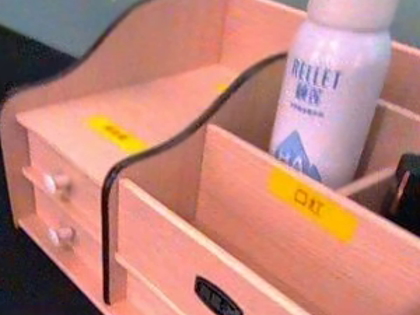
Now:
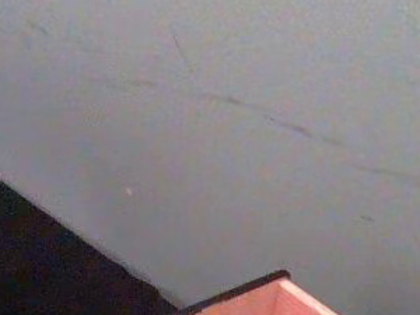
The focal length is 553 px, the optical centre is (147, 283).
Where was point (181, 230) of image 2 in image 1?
hidden
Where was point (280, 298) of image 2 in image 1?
[229, 4]
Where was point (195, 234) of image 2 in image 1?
hidden
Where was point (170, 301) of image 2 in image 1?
hidden
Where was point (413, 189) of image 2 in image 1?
out of view
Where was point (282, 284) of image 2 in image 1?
out of view
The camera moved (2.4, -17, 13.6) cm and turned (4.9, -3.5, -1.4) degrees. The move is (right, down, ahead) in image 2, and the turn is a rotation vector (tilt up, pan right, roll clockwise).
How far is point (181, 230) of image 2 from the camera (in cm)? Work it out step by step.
Match in image 1: hidden, so can't triangulate
Estimated depth ≈ 42.7 cm
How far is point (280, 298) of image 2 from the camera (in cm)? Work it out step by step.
Match in image 1: (229, 4)
Lens distortion: small
Corrected for the turn = (229, 4) rotated by (-4.9, 3.5, 1.4) degrees = (266, 61)
Parallax in y = 61 − 298 = -237 px
Pixels from centre = 61 − 283 = -222 px
Depth = (focal length × move down − pixels from centre × move ahead) / parallax = (553 × (-17) − (-222) × 13.6) / (-237) = (-9401 − (-3019.2)) / (-237) = -6381.8 / (-237) = 26.9 cm
